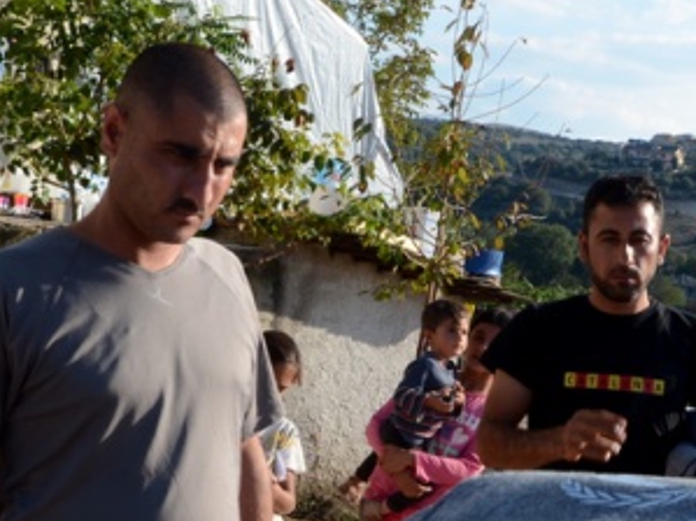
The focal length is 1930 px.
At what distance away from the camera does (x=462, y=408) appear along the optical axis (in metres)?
7.38

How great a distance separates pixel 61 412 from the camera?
363 cm

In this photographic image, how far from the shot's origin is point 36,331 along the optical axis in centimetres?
361

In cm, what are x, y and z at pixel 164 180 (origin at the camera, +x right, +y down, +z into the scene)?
(-36, -15, 373)

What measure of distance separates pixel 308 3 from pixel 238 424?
18164 mm

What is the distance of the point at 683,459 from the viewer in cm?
441

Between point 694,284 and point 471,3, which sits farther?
point 694,284

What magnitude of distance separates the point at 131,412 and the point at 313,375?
1060cm

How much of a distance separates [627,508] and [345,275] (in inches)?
502

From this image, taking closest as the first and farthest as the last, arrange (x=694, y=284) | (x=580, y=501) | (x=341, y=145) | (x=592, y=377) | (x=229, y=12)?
(x=580, y=501) → (x=592, y=377) → (x=341, y=145) → (x=229, y=12) → (x=694, y=284)

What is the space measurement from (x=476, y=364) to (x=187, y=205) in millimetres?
5100

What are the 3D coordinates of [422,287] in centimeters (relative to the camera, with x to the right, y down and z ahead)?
(57, 21, 1469)

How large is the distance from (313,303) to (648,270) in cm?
967

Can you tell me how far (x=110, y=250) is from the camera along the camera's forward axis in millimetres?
3781

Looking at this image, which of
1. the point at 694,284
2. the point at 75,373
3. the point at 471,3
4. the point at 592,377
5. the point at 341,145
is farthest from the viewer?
the point at 694,284

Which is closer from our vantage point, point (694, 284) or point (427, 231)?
point (427, 231)

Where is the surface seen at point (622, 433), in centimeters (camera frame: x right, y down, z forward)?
(59, 37, 412)

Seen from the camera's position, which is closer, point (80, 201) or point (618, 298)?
point (618, 298)

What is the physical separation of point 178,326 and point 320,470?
10331 mm

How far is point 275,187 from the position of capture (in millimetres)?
12582

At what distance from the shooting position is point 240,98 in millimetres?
3941

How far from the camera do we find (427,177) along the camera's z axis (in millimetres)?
12429

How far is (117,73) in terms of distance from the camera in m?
11.8
